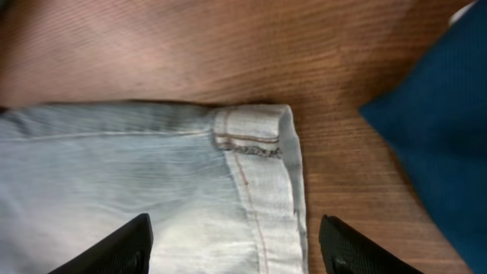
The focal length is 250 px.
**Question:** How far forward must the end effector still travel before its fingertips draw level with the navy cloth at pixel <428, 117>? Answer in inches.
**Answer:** 1.2

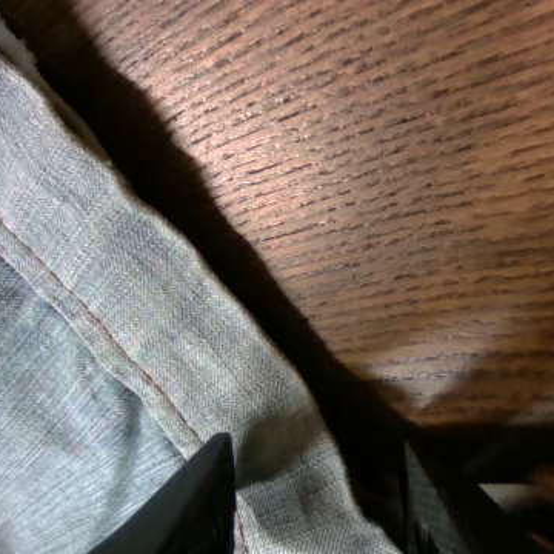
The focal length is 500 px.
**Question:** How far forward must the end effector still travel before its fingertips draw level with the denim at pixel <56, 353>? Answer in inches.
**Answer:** 1.0

